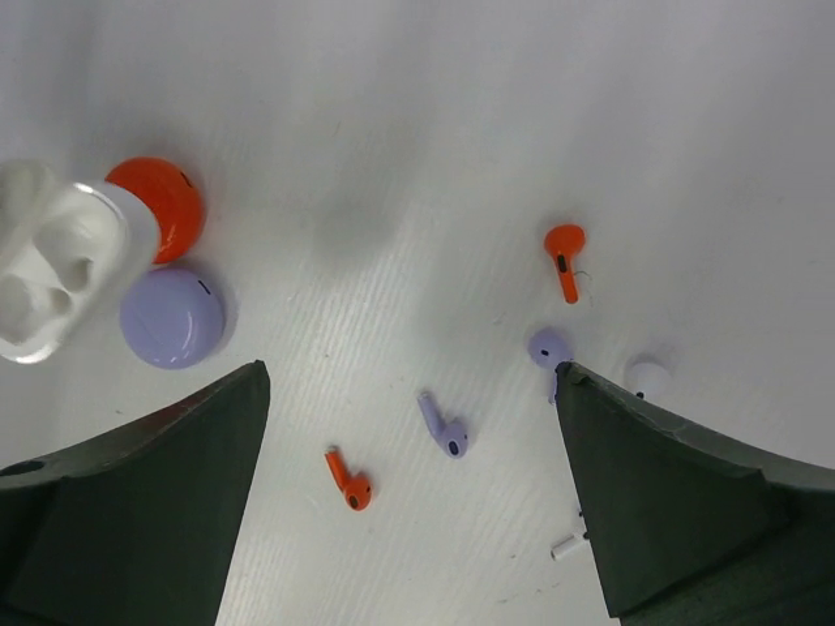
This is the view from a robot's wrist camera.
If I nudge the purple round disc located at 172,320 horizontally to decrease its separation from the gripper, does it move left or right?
right
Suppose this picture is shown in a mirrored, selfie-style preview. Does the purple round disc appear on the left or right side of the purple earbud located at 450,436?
right
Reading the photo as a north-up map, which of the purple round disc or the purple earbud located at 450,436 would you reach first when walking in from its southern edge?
the purple earbud
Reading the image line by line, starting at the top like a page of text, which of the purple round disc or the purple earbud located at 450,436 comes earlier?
the purple round disc
